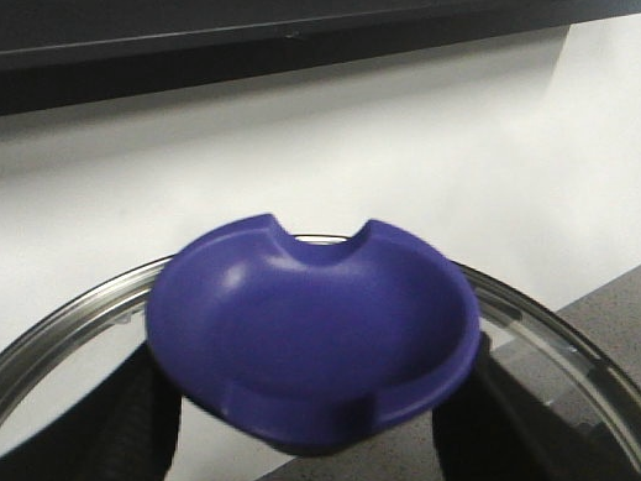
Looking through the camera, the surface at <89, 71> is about 20.7 centimetres away.
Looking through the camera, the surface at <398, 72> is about 37.9 centimetres away.
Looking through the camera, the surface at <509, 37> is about 42.9 centimetres away.
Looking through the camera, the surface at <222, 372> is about 9.6 centimetres away.
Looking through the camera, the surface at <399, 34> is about 28.6 centimetres away.
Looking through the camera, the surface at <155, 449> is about 9.7 centimetres away.
